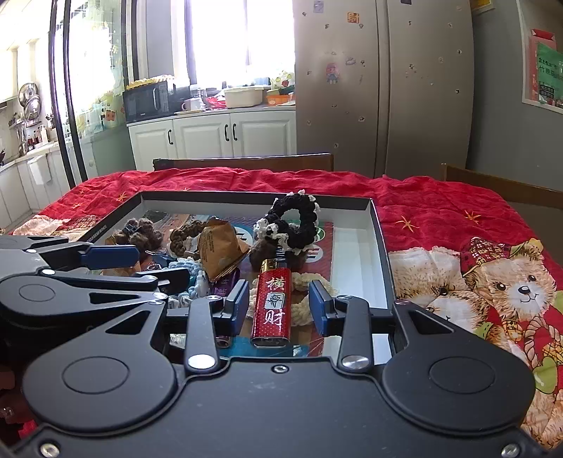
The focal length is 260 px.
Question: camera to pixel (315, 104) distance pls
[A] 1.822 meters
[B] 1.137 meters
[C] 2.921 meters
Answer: B

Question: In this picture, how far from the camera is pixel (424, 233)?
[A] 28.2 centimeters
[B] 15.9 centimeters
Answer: A

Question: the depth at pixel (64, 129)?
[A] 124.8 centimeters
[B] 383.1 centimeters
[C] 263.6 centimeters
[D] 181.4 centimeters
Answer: A

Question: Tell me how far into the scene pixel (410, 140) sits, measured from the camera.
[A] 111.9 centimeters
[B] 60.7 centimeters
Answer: A

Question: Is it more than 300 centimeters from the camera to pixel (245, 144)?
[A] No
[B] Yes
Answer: A

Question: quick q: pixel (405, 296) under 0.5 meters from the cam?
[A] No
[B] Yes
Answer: B

